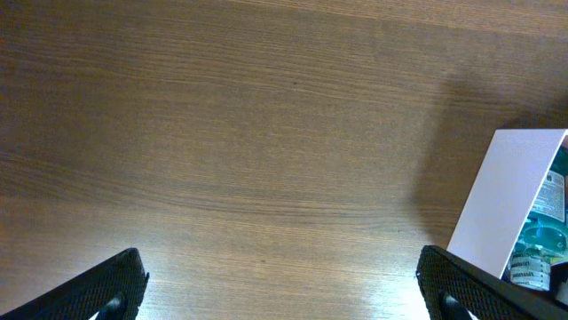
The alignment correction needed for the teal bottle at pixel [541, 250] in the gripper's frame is 27.9 centimetres right and 15.2 centimetres down.
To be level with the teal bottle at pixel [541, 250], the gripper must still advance 16.6 centimetres.
